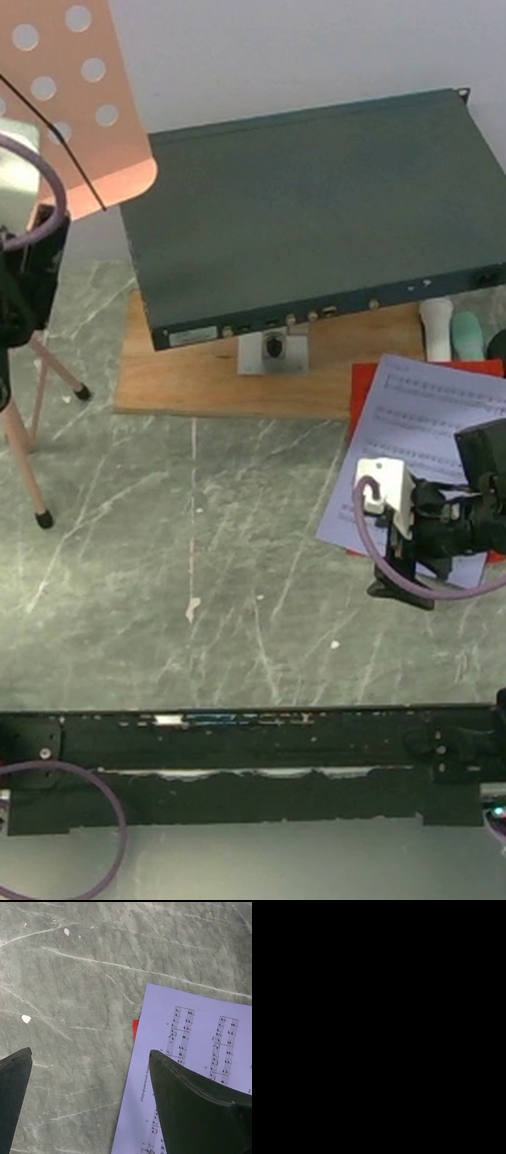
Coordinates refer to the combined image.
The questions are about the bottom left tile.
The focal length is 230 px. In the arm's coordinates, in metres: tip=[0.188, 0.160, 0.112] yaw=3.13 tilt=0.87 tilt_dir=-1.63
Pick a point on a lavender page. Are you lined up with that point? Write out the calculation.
Lavender page: pixel (233, 1060)
Going straight down, the gripper lands at: (88, 1043)
Error right in the image ≈ 0.164 m
Error up in the image ≈ -0.019 m
Image right, in the arm's axes = (cos(yaw), sin(yaw)) = (cos(3.13), sin(3.13)) = (-1.000, 0.012)
Image up, in the arm's axes = (-sin(yaw), cos(yaw)) = (-0.012, -1.000)
Move = error right × image right + error up × image up = 0.164 × (-1.000, 0.012) + (-0.019) × (-0.012, -1.000) = (-0.164, 0.021) m
New position = tip + move = (0.188, 0.160) + (-0.164, 0.021) = (0.024, 0.181) m
Length of the move = √((-0.164)² + 0.021²) = 0.165 m
Lined up (within 0.02 m)? 0.165 ≥ 0.02, so no
